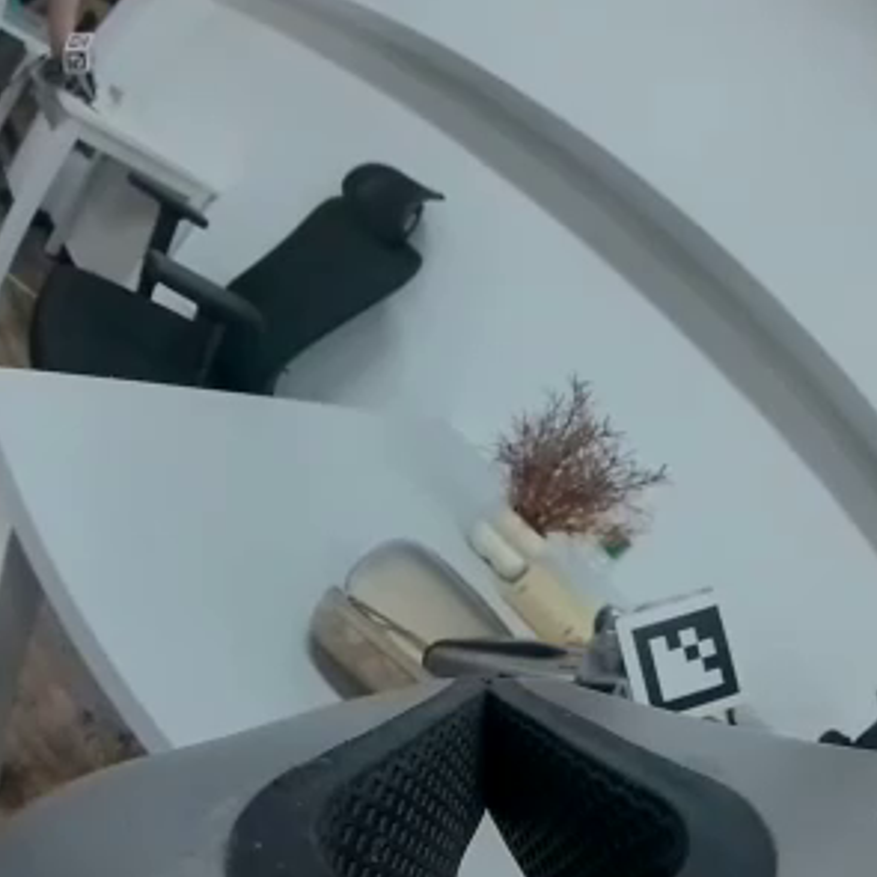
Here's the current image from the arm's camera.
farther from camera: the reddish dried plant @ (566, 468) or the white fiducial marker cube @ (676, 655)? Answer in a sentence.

The reddish dried plant lies farther out.

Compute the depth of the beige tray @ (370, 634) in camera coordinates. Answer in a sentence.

That's 24.5 centimeters.

